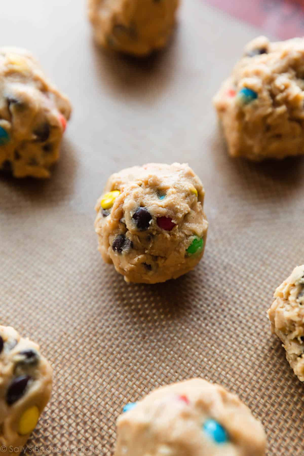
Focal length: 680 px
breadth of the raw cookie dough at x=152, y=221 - 4.1 centimeters.
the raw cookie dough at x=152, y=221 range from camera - 24.3 centimeters.
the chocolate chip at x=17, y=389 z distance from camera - 22.2 centimeters.
